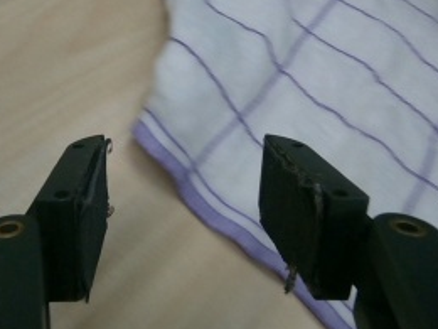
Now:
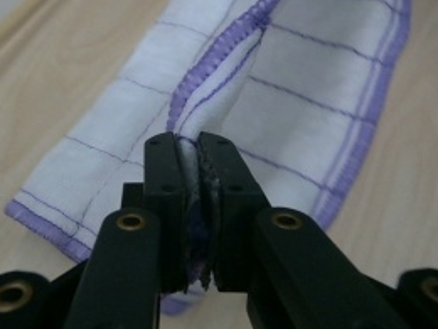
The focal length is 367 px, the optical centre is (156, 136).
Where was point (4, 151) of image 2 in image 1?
[76, 33]
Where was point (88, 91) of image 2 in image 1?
[177, 15]
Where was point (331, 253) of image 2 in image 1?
on the gripper
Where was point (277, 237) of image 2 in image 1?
on the gripper
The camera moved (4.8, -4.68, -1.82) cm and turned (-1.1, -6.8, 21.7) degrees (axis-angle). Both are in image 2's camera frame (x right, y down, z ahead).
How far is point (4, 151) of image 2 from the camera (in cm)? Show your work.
Same point in image 1: (76, 33)
Lens distortion: small
Without the rotation = (76, 33) rotated by (1.1, 6.8, -21.7) degrees = (87, 56)
Shift in y = 56 - 151 = -95 px
Pixels from centre = 56 - 136 = -80 px
Depth = (focal length * move down - pixels from centre * move ahead) / shift = (367 * (-4.68) - (-80) * (-1.82)) / (-95) = (-1717.56 - 145.6) / (-95) = -1863.16 / (-95) = 19.6 cm
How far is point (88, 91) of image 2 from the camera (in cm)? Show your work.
Same point in image 1: (177, 15)
Lens distortion: small
Without the rotation = (177, 15) rotated by (1.1, 6.8, -21.7) degrees = (172, -1)
Shift in y = -1 - 91 = -92 px
Pixels from centre = -1 - 136 = -137 px
Depth = (focal length * move down - pixels from centre * move ahead) / shift = (367 * (-4.68) - (-137) * (-1.82)) / (-92) = (-1717.56 - 249.34) / (-92) = -1966.9 / (-92) = 21.4 cm
